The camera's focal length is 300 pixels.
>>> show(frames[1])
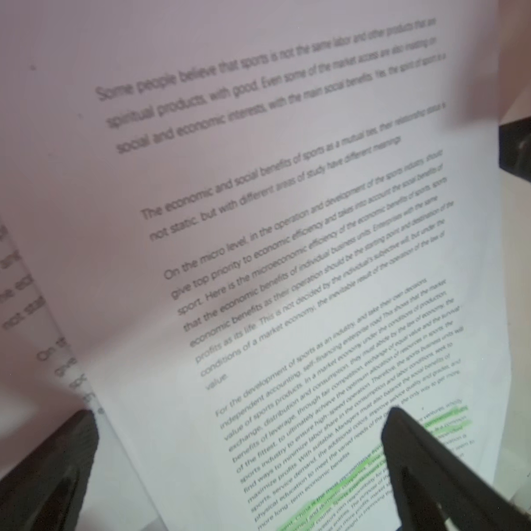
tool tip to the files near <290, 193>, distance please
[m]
0.079 metres

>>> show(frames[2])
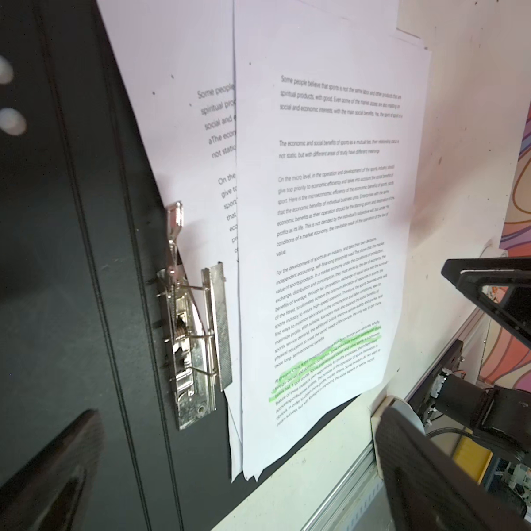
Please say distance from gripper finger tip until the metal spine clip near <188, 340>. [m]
0.078 metres

